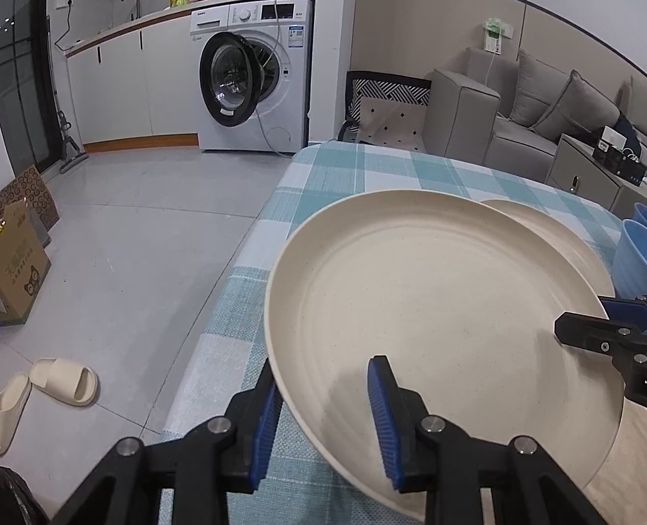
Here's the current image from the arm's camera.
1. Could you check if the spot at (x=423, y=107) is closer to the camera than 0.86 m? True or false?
False.
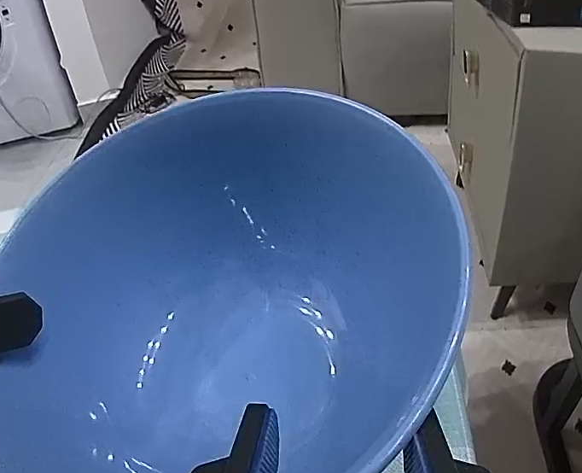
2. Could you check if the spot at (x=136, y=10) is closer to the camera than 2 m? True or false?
True.
